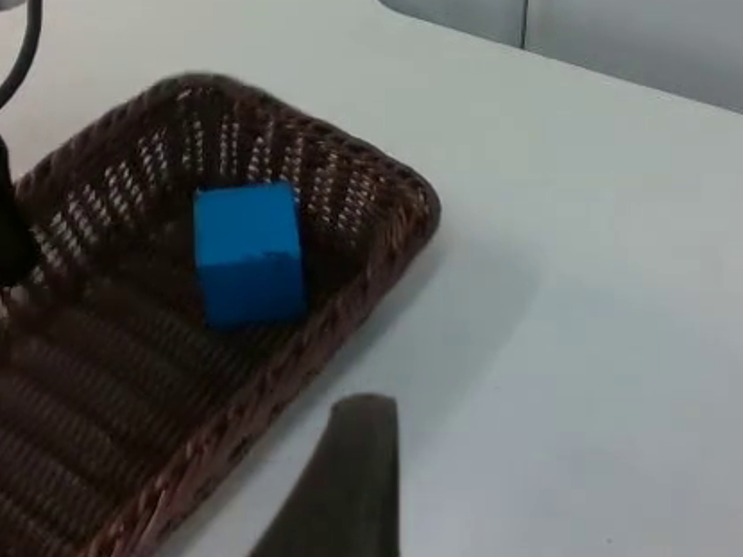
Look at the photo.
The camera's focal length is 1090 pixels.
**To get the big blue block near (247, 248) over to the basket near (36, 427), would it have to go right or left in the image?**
left

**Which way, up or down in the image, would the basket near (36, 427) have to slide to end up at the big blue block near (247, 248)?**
up

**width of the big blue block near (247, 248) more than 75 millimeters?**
no

